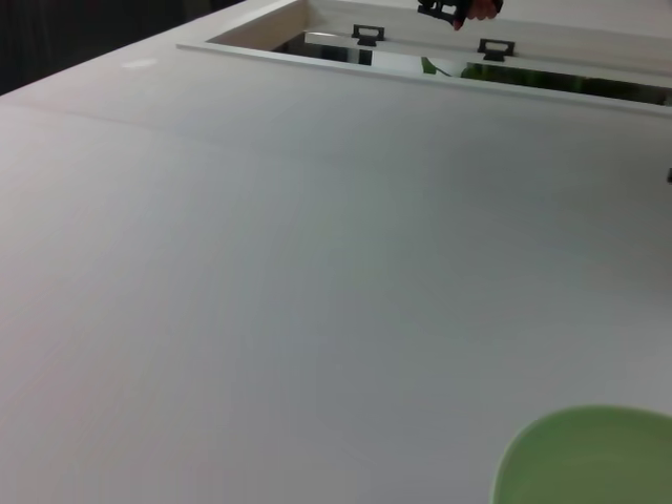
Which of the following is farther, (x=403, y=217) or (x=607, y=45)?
(x=607, y=45)

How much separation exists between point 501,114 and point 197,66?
1.581ft

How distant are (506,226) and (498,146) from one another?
0.19m

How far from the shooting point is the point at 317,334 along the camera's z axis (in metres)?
0.53

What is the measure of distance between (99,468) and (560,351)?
355 millimetres

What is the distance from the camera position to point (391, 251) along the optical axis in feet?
2.05

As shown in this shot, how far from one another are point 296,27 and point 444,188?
817 mm

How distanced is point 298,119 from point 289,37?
584 millimetres

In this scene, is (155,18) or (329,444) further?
(155,18)

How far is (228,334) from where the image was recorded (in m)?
0.52

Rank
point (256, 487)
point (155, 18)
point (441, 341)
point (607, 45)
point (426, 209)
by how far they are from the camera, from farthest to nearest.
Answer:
point (155, 18) → point (607, 45) → point (426, 209) → point (441, 341) → point (256, 487)

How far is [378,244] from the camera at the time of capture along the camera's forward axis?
632 millimetres

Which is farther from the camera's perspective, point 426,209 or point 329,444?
point 426,209

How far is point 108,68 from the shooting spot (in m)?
1.01

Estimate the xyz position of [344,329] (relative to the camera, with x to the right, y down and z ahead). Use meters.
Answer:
(0.013, 0.062, 0.534)

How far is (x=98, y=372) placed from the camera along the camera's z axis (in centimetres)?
48.2

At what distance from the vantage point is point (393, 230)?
2.140ft

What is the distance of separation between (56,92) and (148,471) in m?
0.69

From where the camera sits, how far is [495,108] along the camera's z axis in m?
0.93

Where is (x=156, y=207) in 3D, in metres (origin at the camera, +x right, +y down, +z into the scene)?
(-0.179, -0.050, 0.669)

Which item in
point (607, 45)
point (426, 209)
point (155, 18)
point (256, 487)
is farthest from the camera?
point (155, 18)

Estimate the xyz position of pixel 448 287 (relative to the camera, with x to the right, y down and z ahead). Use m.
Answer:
(0.110, 0.030, 0.586)

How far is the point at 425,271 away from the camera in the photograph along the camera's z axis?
604mm
